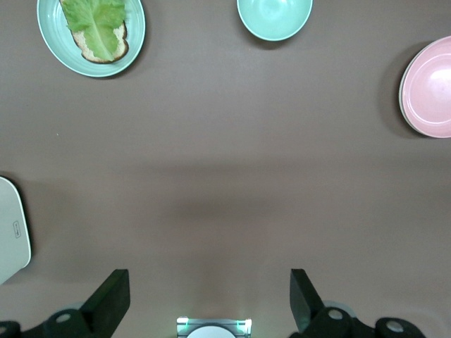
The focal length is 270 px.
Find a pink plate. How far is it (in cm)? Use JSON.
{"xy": [430, 88], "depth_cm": 55.9}
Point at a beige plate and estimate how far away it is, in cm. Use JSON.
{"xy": [10, 232], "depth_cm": 57.7}
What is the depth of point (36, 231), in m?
0.641
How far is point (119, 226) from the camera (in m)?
0.640
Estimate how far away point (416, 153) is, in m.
0.605
